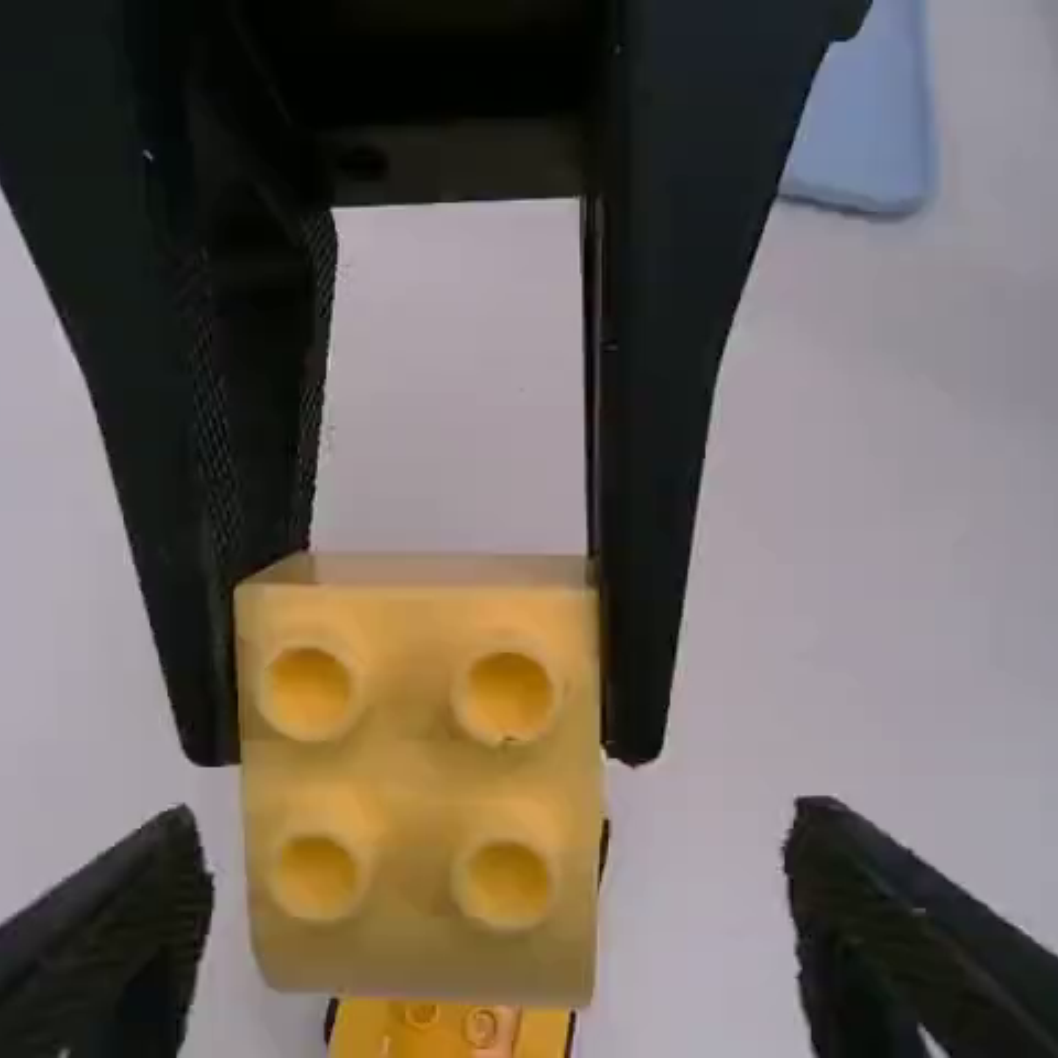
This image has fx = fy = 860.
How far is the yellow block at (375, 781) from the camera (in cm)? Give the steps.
Physical span ≈ 3.0 cm
Opposite edges: (243, 781), (600, 781)
Span in the image = 600 - 243 = 357 px
Depth = focal length * physical span / span in the image = 860 * 3.0 / 357 = 7.2 cm
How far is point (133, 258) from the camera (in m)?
0.065
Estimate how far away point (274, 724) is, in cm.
7.0
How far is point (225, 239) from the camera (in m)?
0.104
